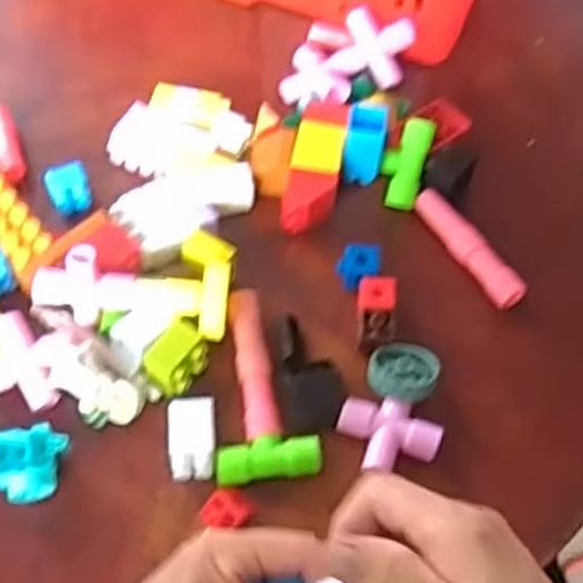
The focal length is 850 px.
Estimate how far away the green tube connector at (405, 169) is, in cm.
56.4
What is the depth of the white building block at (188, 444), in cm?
46.6
